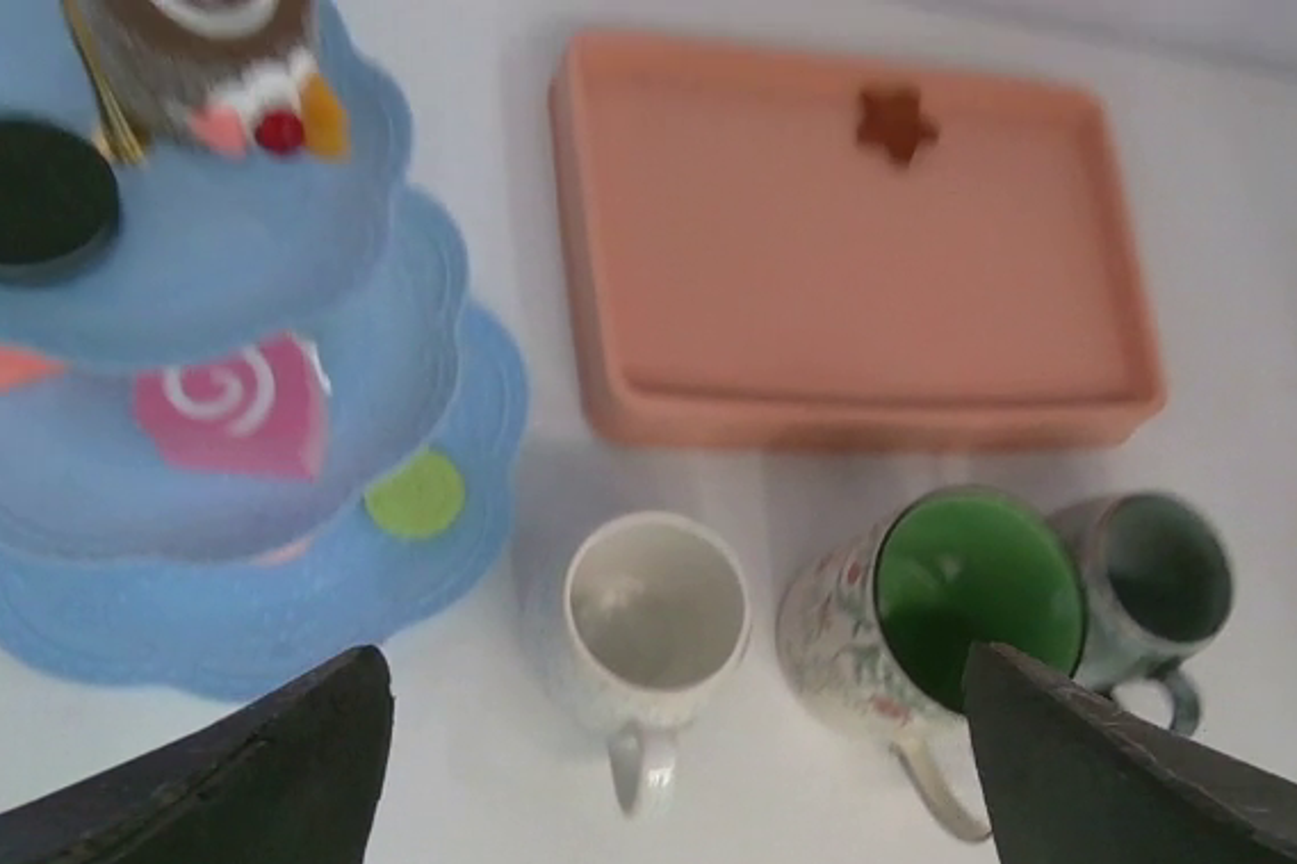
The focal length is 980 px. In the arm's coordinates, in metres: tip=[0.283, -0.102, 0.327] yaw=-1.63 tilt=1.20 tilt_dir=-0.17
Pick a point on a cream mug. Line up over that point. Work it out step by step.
Cream mug: at (639, 609)
Going straight down, the gripper lands at: (498, 797)
Gap right in the picture ≈ 0.063 m
Gap up in the picture ≈ 0.089 m
Picture right, in the arm's axes = (cos(yaw), sin(yaw)) = (cos(-1.63), sin(-1.63)) = (-0.059, -0.998)
Picture up, in the arm's axes = (-sin(yaw), cos(yaw)) = (0.998, -0.059)
Move = gap right · picture right + gap up · picture up = 0.063 · (-0.059, -0.998) + 0.089 · (0.998, -0.059) = (0.085, -0.068) m
Goal = tip + move = (0.283, -0.102) + (0.085, -0.068) = (0.368, -0.170) m
Length of the move = √(0.085² + (-0.068)²) = 0.109 m
Lined up before the move (within 0.02 m)? 0.109 ≥ 0.02, so no
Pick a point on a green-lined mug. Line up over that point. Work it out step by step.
Green-lined mug: at (956, 575)
Going straight down, the gripper lands at: (498, 797)
Gap right in the picture ≈ 0.211 m
Gap up in the picture ≈ 0.104 m
Picture right, in the arm's axes = (cos(yaw), sin(yaw)) = (cos(-1.63), sin(-1.63)) = (-0.059, -0.998)
Picture up, in the arm's axes = (-sin(yaw), cos(yaw)) = (0.998, -0.059)
Move = gap right · picture right + gap up · picture up = 0.211 · (-0.059, -0.998) + 0.104 · (0.998, -0.059) = (0.091, -0.217) m
Goal = tip + move = (0.283, -0.102) + (0.091, -0.217) = (0.374, -0.319) m
Length of the move = √(0.091² + (-0.217)²) = 0.235 m
Lined up before the move (within 0.02 m)? 0.235 ≥ 0.02, so no
